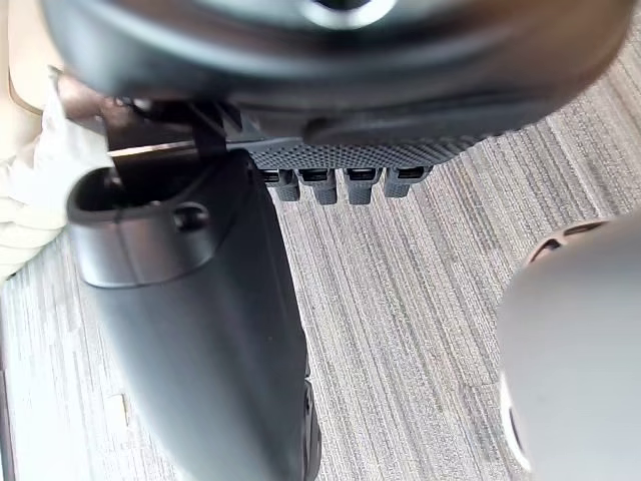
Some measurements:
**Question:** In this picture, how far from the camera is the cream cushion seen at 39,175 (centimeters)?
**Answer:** 78

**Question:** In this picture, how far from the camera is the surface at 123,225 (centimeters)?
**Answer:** 5

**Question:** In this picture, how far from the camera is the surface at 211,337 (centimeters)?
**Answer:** 5

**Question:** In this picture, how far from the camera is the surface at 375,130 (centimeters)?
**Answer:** 6

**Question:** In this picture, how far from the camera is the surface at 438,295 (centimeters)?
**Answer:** 61

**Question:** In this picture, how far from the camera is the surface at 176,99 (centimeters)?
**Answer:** 5

